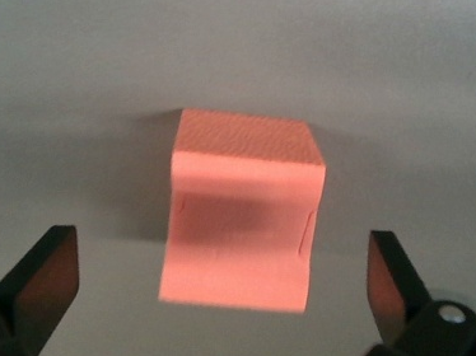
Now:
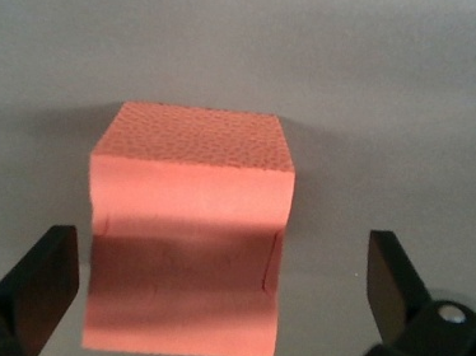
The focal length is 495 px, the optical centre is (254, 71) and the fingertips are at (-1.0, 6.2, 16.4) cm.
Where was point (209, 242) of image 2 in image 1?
[258, 219]
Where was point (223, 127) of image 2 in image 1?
[265, 131]
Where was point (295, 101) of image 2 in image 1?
[319, 105]
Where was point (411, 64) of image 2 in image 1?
[419, 67]
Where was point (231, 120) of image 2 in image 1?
[269, 124]
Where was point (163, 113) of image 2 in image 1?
[216, 119]
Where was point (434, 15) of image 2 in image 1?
[438, 18]
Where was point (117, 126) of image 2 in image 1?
[184, 130]
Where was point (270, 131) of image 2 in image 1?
[302, 134]
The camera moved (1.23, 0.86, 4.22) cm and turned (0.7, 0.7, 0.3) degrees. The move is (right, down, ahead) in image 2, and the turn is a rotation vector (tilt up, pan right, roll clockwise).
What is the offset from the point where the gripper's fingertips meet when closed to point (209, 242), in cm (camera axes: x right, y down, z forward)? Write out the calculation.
Match in image 1: (258, 219)
Lens distortion: small
With the camera's turn undone = (258, 219) rotated by (-0.7, -0.7, -0.3) degrees = (253, 226)
Shift in x = 253 - 209 = 44 px
Pixels from centre = 253 - 254 = -1 px
Depth = (focal length * move right - pixels from centre * move ahead) / shift = (495 * 1.23 - (-1) * 4.22) / 44 = (608.85 - (-4.22)) / 44 = 613.07 / 44 = 13.9 cm
Right of the camera = (x - centre x) * depth / focal length = (209 - 254) * 13.9 / 495 = -1.3 cm
Down from the camera = (y - centre y) * depth / focal length = (242 - 71) * 13.9 / 495 = 4.8 cm
Offset = (right, down, depth) - fingertips = (-1.3, 4.8, 13.9) - (-1.0, 6.2, 16.4) = (-0.3, -1.4, -2.5) cm
Is that point where the fingertips would close? maybe
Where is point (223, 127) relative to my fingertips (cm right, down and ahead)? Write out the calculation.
Match in image 1: (265, 131)
Lens distortion: small
With the camera's turn undone = (265, 131) rotated by (-0.7, -0.7, -0.3) degrees = (259, 137)
Shift in x = 259 - 223 = 36 px
Pixels from centre = 259 - 254 = 5 px
Depth = (focal length * move right - pixels from centre * move ahead) / shift = (495 * 1.23 - 5 * 4.22) / 36 = (608.85 - 21.1) / 36 = 587.75 / 36 = 16.3 cm
Right of the camera = (x - centre x) * depth / focal length = (223 - 254) * 16.3 / 495 = -1.0 cm
Down from the camera = (y - centre y) * depth / focal length = (127 - 71) * 16.3 / 495 = 1.8 cm
Offset = (right, down, depth) - fingertips = (-1.0, 1.8, 16.3) - (-1.0, 6.2, 16.4) = (0.0, -4.4, -0.1) cm
Is that point where the fingertips would close? no
